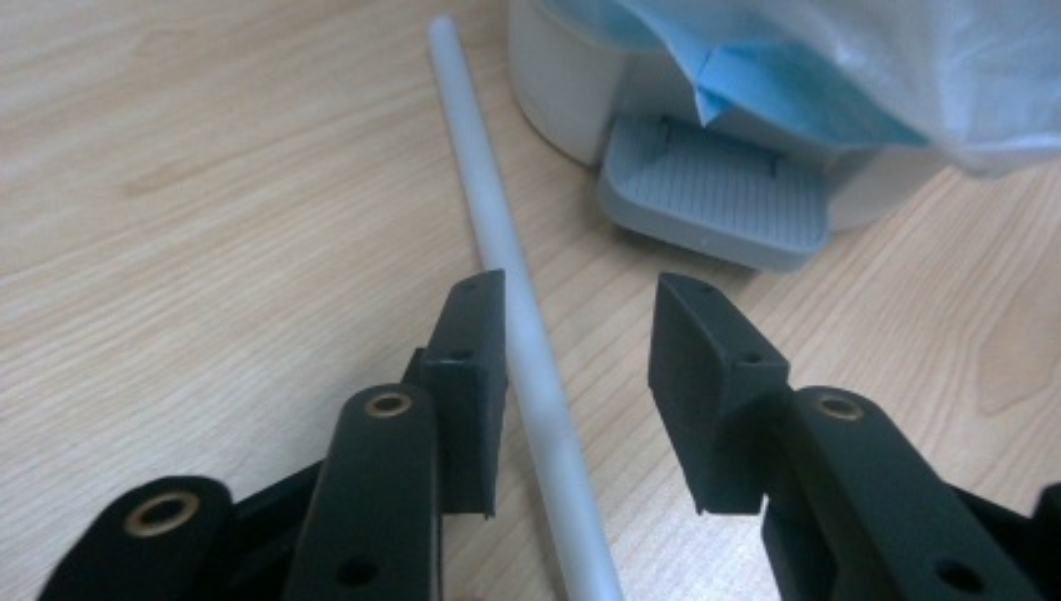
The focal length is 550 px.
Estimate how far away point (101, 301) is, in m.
0.15
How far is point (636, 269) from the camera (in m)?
0.18
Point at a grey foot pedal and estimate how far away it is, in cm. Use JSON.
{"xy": [696, 189], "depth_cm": 15.5}
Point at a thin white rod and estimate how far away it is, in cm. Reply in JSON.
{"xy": [579, 542], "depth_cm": 12.6}
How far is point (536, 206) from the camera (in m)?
0.18
